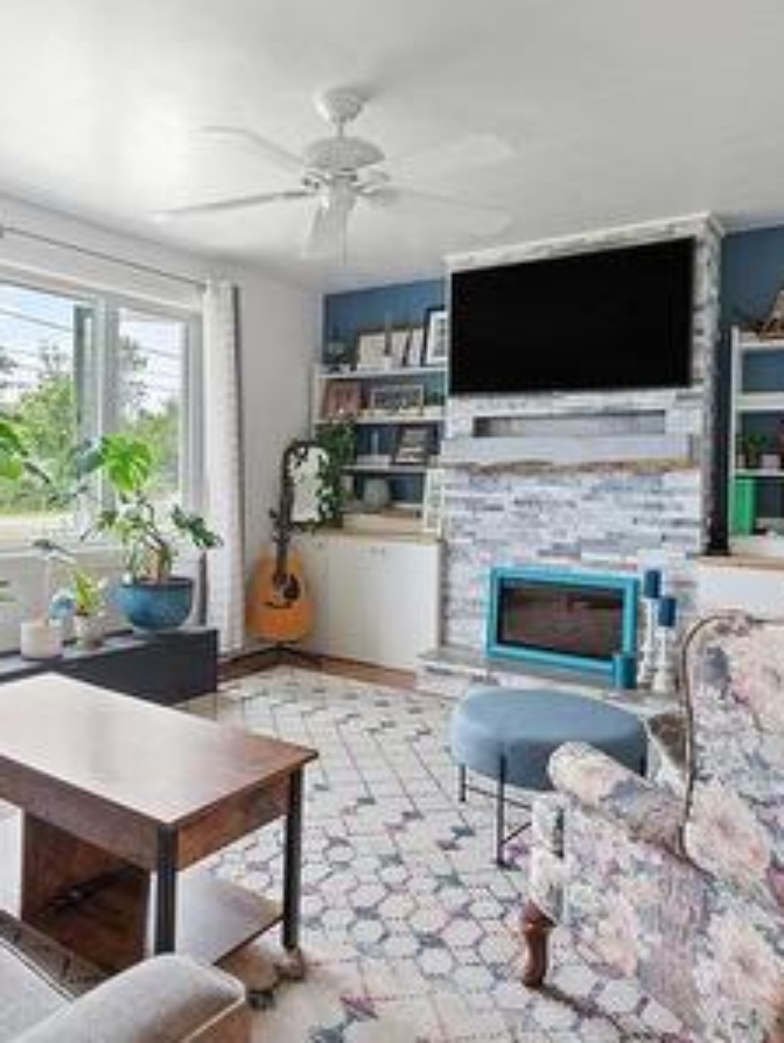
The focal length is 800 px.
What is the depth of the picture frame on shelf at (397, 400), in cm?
507.0
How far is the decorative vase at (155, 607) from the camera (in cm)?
387.7
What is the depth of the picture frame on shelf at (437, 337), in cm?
478.5
